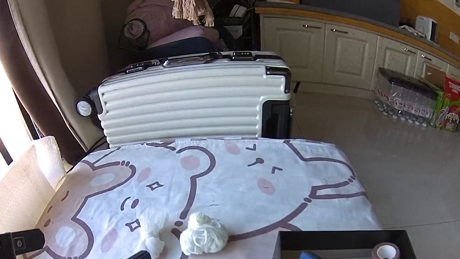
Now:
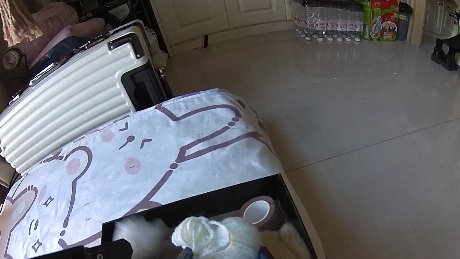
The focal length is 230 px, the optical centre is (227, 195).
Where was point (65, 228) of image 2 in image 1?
[182, 219]
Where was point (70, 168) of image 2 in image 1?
[187, 163]
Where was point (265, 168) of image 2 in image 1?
[375, 224]
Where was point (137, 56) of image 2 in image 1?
[285, 91]
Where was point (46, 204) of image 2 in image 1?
[150, 188]
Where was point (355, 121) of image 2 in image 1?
[416, 201]
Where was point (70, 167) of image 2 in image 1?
[185, 161]
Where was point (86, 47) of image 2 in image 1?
[233, 58]
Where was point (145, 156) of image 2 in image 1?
[278, 182]
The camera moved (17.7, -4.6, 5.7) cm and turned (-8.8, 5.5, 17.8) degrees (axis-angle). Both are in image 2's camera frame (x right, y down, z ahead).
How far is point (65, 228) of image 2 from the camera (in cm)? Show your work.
In image 1: (182, 219)
Lens distortion: too large to triangulate
Depth by eye ≈ 32.5 cm
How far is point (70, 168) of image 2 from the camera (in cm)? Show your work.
In image 1: (187, 163)
Lens distortion: too large to triangulate
Depth by eye ≈ 41.1 cm
